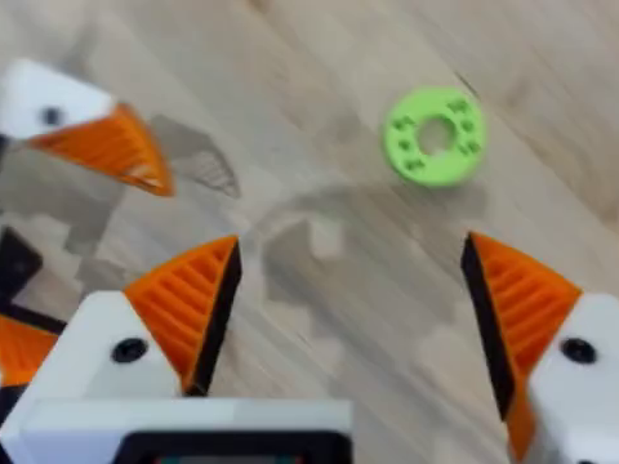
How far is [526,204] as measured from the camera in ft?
1.404

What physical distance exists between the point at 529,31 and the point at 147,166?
0.357 m

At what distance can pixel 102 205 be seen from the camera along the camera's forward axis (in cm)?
43.8

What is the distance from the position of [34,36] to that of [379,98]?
0.305 meters

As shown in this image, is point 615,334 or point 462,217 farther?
point 462,217

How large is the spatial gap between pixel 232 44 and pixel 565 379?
15.35 inches

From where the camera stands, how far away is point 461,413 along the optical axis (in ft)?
1.471

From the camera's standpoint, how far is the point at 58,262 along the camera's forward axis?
44.5cm

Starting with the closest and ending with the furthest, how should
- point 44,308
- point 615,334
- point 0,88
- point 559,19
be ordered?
point 615,334 → point 0,88 → point 559,19 → point 44,308

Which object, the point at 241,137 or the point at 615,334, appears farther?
the point at 241,137

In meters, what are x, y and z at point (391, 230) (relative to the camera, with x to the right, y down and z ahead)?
(0.076, -0.002, 0.434)

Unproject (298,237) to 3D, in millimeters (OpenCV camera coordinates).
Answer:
(-10, 5, 437)

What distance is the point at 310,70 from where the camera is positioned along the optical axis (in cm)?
42.1

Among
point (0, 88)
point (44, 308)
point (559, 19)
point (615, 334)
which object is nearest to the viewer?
point (615, 334)

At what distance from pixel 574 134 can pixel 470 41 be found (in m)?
0.130

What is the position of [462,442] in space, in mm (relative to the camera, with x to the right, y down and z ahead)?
(148, 205, 451)

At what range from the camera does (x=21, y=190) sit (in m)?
0.438

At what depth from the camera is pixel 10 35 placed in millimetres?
423

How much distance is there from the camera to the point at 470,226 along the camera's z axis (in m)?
0.431

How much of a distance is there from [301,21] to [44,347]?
32.1cm

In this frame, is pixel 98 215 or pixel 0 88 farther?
pixel 98 215

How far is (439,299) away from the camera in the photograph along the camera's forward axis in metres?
0.439

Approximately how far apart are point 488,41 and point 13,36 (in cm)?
41.6
